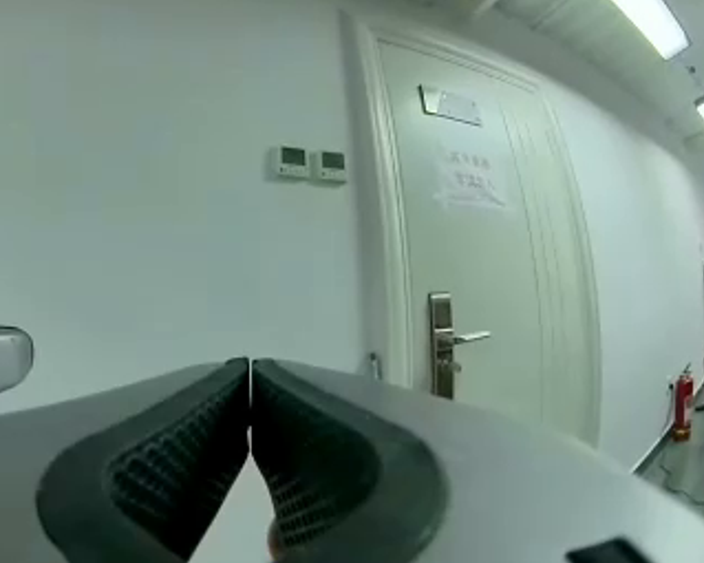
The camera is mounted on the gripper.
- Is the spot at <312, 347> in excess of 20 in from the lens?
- yes
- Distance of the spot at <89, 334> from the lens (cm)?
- 57 cm from the camera.
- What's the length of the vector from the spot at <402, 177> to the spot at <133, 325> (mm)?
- Close to 841 mm.
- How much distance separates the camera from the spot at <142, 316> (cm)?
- Roughly 63 cm from the viewpoint.
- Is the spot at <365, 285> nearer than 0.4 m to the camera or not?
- no
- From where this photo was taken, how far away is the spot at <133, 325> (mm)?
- Around 623 mm.
